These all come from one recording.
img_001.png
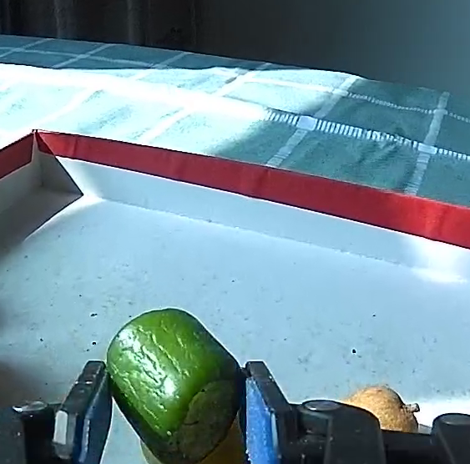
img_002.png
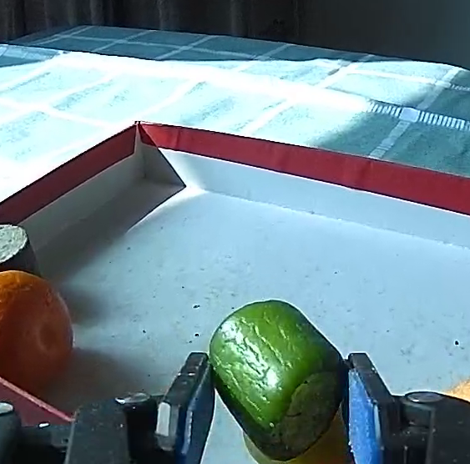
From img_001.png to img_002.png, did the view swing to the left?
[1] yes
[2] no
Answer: [1] yes
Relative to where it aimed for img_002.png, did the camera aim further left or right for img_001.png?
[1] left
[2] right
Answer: [2] right
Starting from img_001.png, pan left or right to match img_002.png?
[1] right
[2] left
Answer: [2] left
